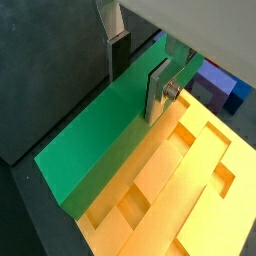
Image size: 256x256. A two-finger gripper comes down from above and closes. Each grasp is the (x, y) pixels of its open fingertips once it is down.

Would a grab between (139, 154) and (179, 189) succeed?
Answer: Yes

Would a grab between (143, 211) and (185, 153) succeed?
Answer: Yes

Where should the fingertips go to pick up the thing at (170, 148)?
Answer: [[144, 154], [174, 189]]

